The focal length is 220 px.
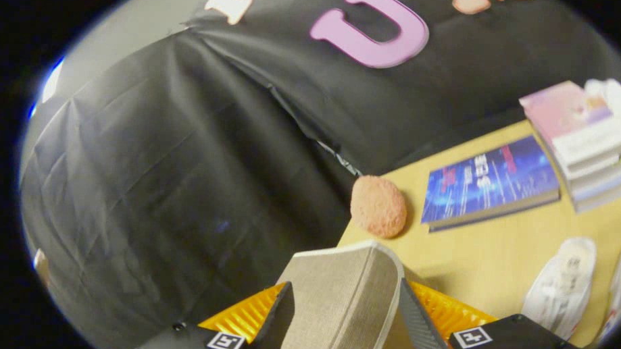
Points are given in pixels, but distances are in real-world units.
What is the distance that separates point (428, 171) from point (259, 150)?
1.794 ft

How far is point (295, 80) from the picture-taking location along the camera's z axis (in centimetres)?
74.0

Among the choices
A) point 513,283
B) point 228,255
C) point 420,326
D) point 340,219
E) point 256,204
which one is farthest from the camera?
point 340,219

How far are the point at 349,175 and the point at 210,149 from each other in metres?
0.533

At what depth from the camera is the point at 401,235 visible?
1.416ft

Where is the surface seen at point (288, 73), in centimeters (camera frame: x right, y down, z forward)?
(-9.3, -42.3, 73.0)

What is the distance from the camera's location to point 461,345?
0.040 m

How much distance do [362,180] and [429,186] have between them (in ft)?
0.541

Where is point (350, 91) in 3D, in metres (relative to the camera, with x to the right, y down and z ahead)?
(0.118, -0.315, 0.672)

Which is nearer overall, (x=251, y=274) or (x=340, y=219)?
(x=251, y=274)

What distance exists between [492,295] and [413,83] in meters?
0.612

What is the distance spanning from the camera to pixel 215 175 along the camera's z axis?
0.669m

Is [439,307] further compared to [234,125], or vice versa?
[234,125]

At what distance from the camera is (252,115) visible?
2.563ft

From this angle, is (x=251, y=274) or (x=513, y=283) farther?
(x=251, y=274)

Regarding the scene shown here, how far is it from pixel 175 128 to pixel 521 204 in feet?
3.087

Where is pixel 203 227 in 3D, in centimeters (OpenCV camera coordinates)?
(-33.3, 17.3, 60.6)

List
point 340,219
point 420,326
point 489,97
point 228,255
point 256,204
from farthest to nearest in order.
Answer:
1. point 340,219
2. point 256,204
3. point 228,255
4. point 489,97
5. point 420,326

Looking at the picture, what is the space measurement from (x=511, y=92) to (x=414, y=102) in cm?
30.1

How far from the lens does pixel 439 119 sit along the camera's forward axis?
0.570 m

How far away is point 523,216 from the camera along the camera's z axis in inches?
8.58

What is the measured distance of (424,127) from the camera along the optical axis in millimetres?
620

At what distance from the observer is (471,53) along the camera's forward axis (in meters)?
0.364
